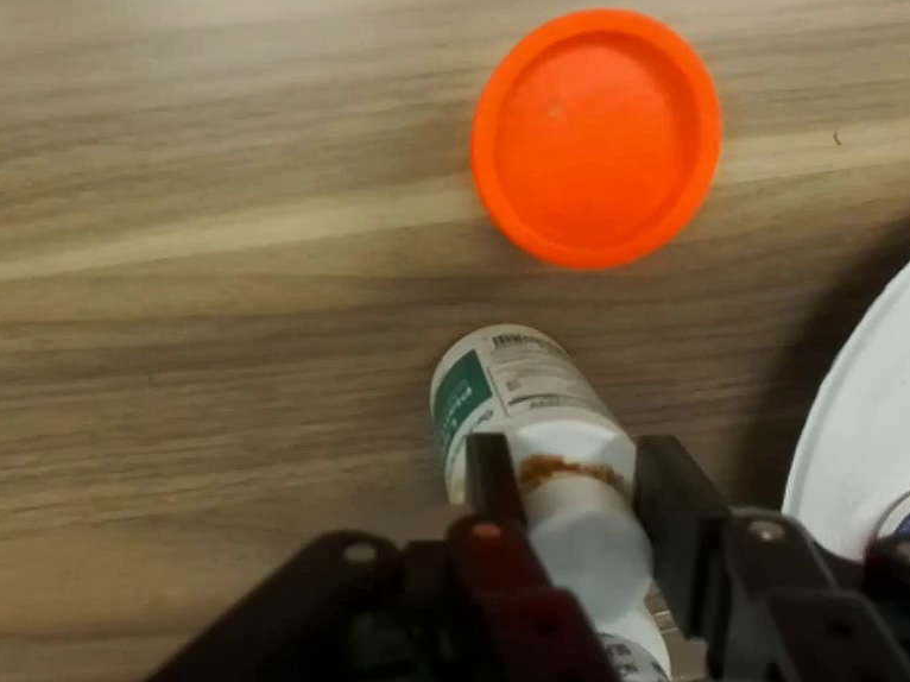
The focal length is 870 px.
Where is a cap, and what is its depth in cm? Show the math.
Location: (596, 122)
Edge pixels: (595, 10), (595, 267)
Size in pixels = 267 - 10 = 257 px
Real size: about 5.0 cm
Distance = focal length * real size / size in pixels = 870 * 5.0 / 257 = 16.9 cm
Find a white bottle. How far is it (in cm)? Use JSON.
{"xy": [512, 390], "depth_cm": 19.4}
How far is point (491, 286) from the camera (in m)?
0.239
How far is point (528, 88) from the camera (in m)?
0.176
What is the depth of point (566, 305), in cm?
24.2
